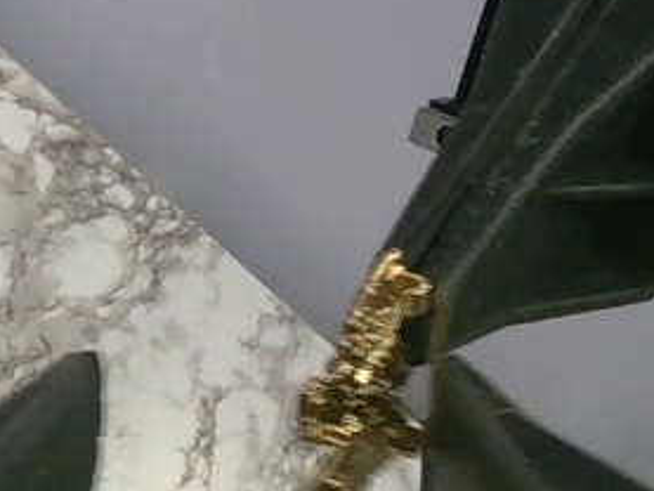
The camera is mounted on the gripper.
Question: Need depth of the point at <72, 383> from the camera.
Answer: Around 12.9 cm.

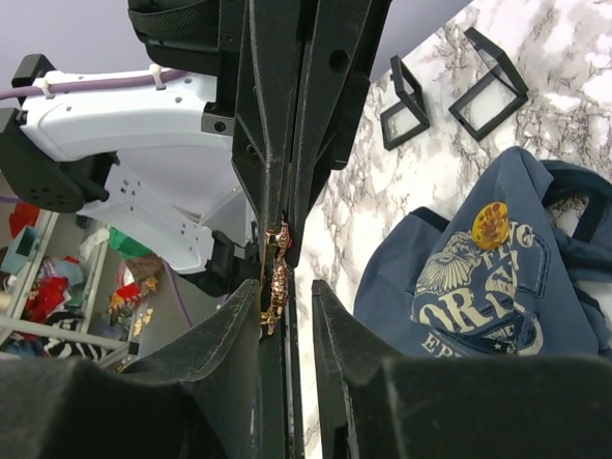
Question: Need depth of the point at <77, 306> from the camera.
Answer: Around 207.9 cm.

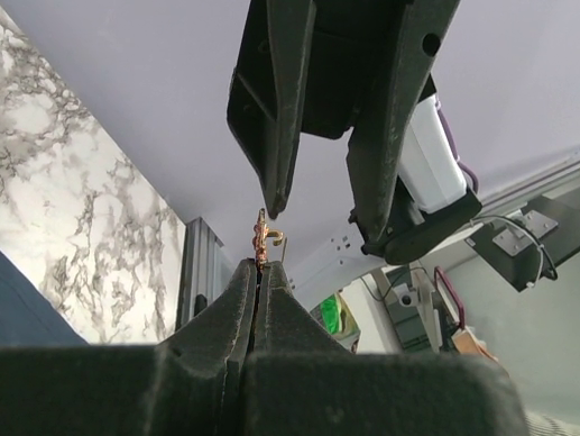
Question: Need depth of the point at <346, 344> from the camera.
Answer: Around 110.0 cm.

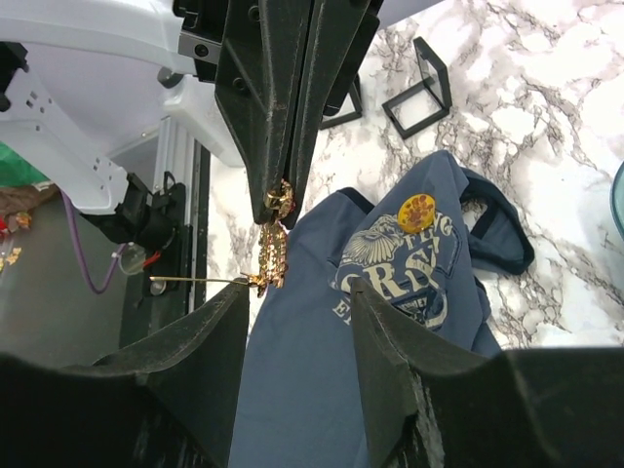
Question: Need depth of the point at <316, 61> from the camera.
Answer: Around 12.4 cm.

